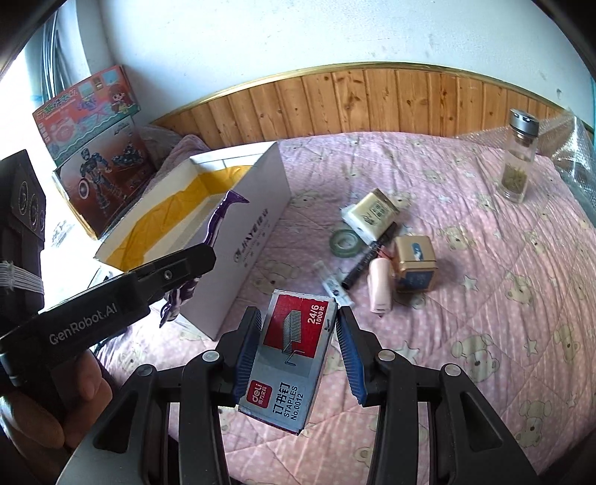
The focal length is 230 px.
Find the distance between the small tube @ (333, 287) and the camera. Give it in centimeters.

Close to 27.1 centimeters.

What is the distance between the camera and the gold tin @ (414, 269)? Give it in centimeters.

22.2 centimeters or so.

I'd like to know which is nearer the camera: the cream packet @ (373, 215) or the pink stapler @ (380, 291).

Closer: the pink stapler

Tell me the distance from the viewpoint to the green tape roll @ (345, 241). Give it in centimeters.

I'd say 32.6 centimeters.

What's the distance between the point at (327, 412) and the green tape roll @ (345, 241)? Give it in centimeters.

Looks like 22.7 centimeters.

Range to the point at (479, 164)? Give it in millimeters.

The point at (479, 164) sits about 400 millimeters away.

